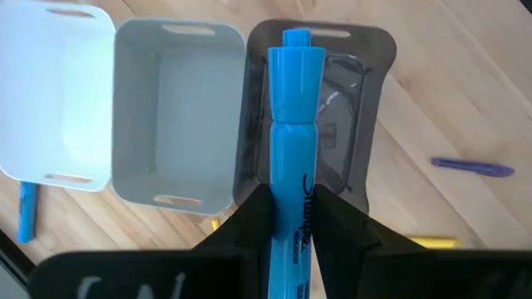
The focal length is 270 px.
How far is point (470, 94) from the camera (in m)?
0.32
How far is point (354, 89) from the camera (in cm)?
32.6
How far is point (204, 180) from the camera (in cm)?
36.3
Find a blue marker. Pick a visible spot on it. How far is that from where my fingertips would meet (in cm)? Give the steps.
Where the fingertips would meet: at (293, 199), depth ≈ 11.0 cm
Blue marker: at (296, 59), depth ≈ 8.1 cm
Ahead = object depth − fingertip depth = 8.1 − 11.0 = -2.9 cm
Right of the fingertips ≈ -0.2 cm
Down from the fingertips ≈ -4.7 cm
Total distance = √(ahead² + right² + down²) = √((-2.9)² + (-0.2)² + (-4.7)²) = 5.5 cm
